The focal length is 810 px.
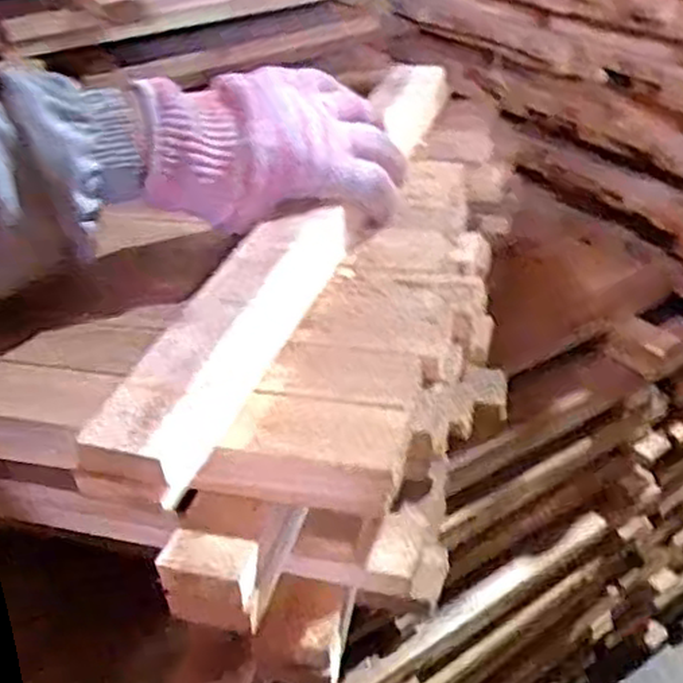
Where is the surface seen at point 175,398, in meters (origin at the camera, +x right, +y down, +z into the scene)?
(-0.070, 0.024, 0.343)

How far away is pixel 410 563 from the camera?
416mm

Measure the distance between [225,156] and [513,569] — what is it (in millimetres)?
605

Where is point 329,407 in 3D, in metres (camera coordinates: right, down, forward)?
(-0.006, 0.032, 0.392)

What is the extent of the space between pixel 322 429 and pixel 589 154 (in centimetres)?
66.8

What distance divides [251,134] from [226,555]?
23.4 centimetres

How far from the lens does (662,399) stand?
35.76 inches

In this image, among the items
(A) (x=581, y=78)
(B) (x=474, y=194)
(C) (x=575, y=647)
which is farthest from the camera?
(C) (x=575, y=647)

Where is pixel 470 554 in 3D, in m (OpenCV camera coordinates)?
(0.133, 0.218, 0.829)

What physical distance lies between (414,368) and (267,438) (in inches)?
3.47

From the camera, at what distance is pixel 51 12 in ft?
2.711

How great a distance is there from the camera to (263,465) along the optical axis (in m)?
0.373

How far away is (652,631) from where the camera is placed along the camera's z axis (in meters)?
1.252

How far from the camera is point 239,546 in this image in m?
0.363

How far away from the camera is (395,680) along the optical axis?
0.797m

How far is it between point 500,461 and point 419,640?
0.661ft

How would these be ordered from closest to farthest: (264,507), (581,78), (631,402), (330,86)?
(264,507), (330,86), (631,402), (581,78)

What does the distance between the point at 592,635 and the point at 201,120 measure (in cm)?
93.2

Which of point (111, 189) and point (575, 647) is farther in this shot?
point (575, 647)

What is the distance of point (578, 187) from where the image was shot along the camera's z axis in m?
0.968

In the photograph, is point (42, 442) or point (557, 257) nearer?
point (42, 442)

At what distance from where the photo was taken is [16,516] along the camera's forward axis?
0.471 metres

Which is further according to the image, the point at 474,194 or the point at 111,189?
the point at 474,194
